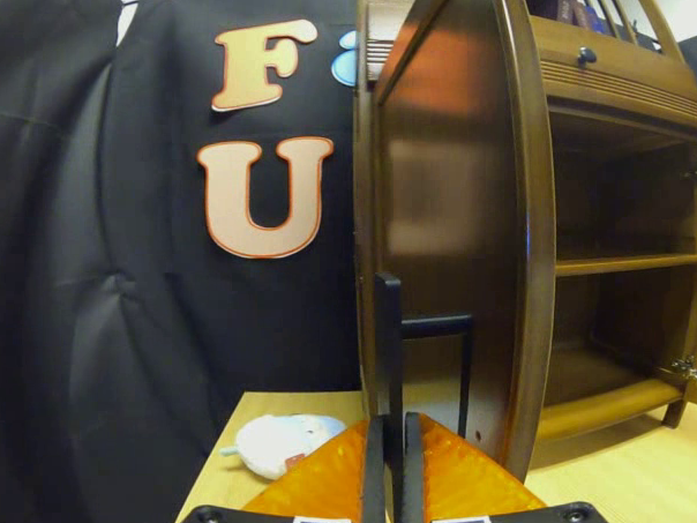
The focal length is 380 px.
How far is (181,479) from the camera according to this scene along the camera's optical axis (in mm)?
812

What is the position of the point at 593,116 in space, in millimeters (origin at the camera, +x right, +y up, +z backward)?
(310, 213, -362)

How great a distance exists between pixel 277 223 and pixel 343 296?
0.26 m

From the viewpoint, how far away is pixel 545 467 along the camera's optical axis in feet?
1.50

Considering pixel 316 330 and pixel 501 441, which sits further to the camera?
pixel 316 330

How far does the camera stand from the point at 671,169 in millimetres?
448

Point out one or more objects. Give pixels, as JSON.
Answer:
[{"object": "light wooden floor", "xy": [671, 487]}]

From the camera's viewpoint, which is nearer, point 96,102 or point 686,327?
point 686,327

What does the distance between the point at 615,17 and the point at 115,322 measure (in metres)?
1.47

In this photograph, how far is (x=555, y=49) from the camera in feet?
1.14

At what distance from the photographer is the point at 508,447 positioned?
0.12 metres

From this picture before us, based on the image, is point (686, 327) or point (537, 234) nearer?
point (537, 234)

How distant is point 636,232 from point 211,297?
1012 millimetres

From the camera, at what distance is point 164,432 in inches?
32.31

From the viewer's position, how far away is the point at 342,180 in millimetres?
866

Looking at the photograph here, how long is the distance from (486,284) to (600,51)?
0.50 metres

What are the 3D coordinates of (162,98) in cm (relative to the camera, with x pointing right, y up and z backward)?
(-53.4, 50.0, -83.9)

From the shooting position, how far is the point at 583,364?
650mm
